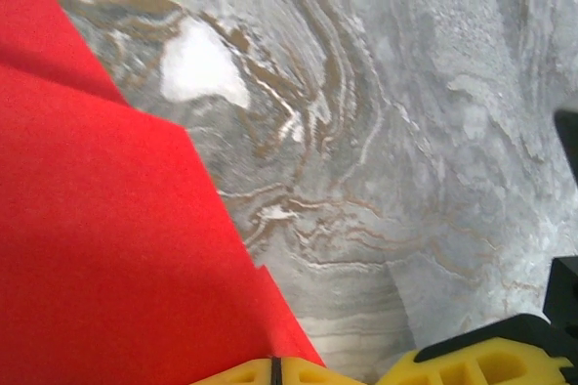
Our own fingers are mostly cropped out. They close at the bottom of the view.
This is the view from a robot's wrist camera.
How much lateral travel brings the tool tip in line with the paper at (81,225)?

left 31 mm

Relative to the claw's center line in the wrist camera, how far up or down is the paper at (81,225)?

up 47 mm

